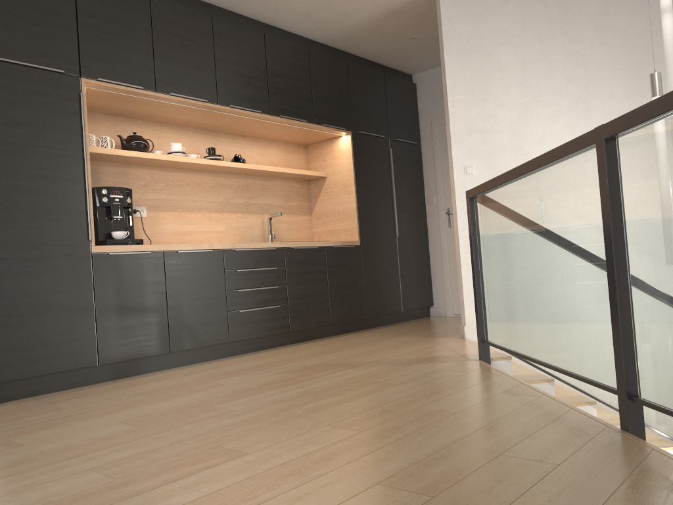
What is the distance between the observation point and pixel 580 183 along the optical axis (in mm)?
2120

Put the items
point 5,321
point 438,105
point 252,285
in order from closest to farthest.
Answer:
1. point 5,321
2. point 252,285
3. point 438,105

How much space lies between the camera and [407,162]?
6.25 m

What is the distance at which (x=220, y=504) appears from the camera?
60.5 inches

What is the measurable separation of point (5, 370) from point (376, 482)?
2470 mm

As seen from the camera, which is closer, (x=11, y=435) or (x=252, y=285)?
(x=11, y=435)

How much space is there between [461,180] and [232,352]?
2.16 m

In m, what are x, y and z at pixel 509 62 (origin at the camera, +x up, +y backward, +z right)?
(1.46, -4.48, 1.33)

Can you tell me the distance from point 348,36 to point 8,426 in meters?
4.16

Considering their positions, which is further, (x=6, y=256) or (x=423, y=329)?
(x=423, y=329)

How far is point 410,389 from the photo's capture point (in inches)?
109

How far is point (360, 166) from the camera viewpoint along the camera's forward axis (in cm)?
564

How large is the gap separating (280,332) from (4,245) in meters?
2.14

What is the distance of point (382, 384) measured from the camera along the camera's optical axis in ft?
9.58

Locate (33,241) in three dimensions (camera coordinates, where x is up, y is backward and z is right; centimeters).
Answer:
(6, -333, -173)

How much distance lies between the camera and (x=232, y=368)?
149 inches

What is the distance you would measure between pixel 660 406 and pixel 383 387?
1358 mm

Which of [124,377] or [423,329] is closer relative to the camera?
[124,377]

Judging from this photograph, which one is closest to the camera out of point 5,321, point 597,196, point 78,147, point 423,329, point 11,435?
point 597,196

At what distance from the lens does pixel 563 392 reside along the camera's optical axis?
3765 millimetres

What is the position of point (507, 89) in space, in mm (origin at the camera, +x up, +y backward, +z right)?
(1248, -4471, 1313)

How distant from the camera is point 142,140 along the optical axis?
4299 mm

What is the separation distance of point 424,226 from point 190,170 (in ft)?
8.83
